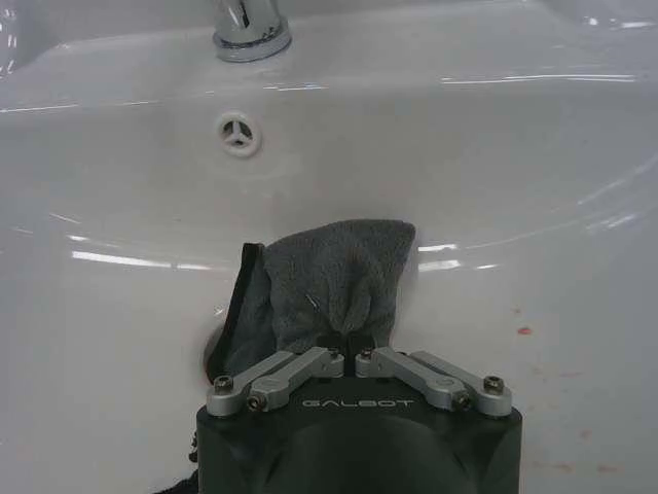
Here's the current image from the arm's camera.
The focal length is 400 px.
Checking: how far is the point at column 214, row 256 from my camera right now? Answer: 11.7 inches
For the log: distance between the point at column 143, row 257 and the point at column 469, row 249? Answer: 9.3 inches
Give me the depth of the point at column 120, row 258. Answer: 12.1 inches
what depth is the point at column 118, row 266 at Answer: 12.1 inches
